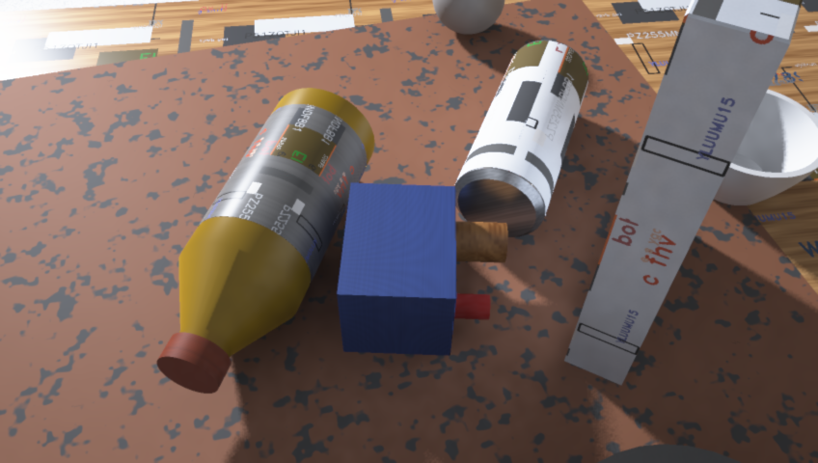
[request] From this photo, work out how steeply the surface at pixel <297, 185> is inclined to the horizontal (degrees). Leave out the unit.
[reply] 28
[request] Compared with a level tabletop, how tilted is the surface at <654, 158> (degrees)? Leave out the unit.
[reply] 90
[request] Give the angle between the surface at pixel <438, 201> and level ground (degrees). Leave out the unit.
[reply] 0
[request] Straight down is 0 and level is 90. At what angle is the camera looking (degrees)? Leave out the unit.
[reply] 40
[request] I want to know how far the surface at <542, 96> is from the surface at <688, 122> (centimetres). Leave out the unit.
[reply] 19.0
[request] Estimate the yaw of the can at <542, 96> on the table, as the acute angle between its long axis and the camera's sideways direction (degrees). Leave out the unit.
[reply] 70
